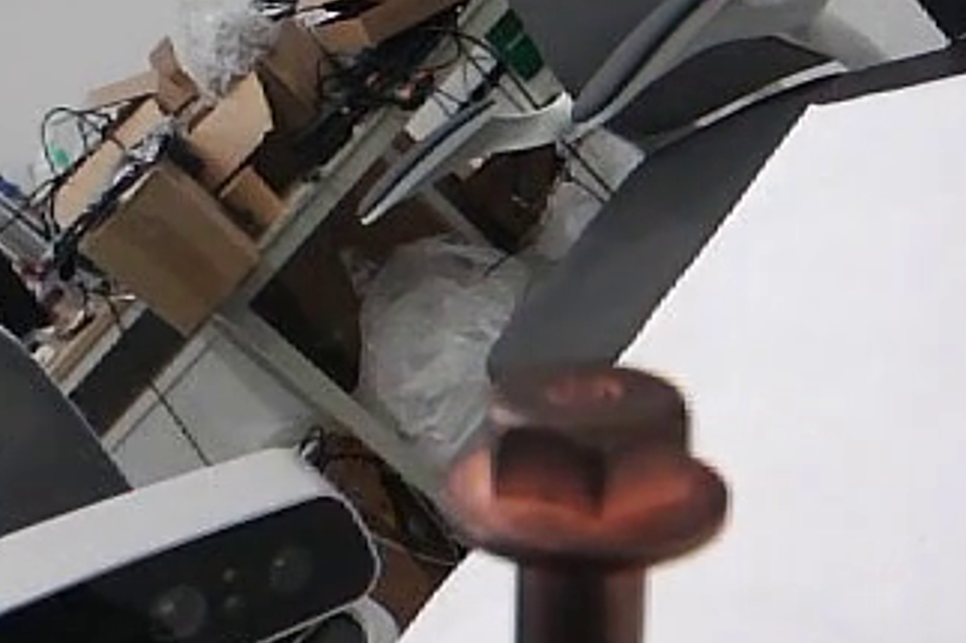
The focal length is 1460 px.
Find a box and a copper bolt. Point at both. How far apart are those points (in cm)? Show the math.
Box: at (168, 240), depth: about 210.4 cm
Copper bolt: at (587, 488), depth: about 9.7 cm
Offset in the image plane: about 63.3 cm
Depth offset = 210.4 - 9.7 = 200.7 cm
Straight-line distance = sqrt(offset in the image plane^2 + depth offset^2) = sqrt(63.3^2 + 200.7^2) = 210.4 cm
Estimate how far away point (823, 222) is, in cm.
68.0
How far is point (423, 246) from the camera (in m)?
2.71
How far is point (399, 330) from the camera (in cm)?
256.2
